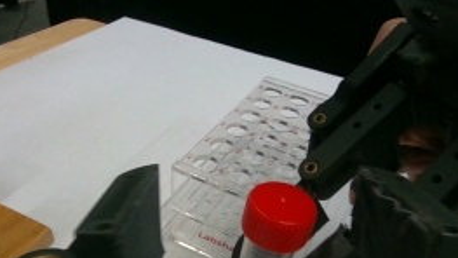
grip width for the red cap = 0.020 m
